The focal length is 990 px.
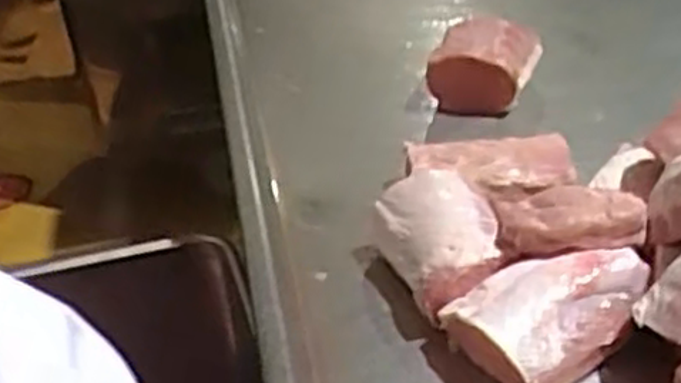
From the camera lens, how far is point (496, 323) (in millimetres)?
833

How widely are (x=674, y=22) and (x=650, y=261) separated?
2.238 feet

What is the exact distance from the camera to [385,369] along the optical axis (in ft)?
2.950

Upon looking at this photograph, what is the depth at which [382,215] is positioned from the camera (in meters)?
0.997

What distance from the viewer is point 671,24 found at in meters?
1.448

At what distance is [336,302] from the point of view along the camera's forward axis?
991mm

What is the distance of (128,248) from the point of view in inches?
52.83

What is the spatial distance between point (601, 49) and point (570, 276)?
657mm

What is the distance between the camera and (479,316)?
84.0 cm

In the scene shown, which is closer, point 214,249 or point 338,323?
point 338,323

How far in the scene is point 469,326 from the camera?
84.8 cm

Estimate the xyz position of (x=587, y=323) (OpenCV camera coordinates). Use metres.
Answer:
(0.214, 0.114, 0.834)

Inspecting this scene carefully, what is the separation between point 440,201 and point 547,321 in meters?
0.175

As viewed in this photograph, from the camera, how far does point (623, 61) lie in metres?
1.394

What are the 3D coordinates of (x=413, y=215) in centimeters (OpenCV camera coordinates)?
(7.1, 2.3, 94.8)

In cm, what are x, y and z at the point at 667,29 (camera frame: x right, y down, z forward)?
(48.0, -23.9, 142.9)

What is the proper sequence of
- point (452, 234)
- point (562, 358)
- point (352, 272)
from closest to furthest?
point (562, 358) → point (452, 234) → point (352, 272)

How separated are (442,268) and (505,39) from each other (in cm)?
49.8

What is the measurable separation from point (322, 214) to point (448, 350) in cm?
28.4

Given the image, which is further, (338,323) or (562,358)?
(338,323)

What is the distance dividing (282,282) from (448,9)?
810 mm

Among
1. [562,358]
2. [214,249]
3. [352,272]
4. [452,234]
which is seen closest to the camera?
[562,358]

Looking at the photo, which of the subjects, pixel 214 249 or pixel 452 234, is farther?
pixel 214 249
